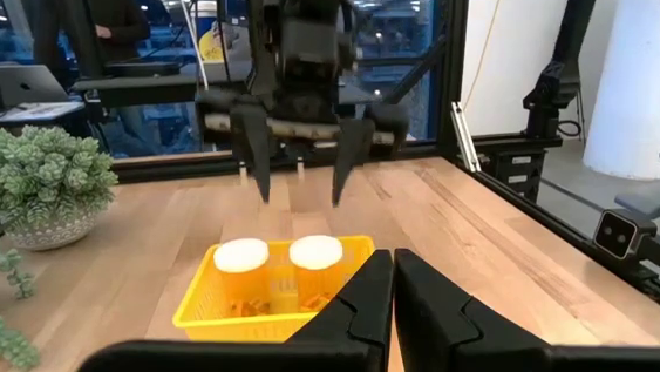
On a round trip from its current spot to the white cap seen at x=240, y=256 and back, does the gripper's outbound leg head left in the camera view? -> yes
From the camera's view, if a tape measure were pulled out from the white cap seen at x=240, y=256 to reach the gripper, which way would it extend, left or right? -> right
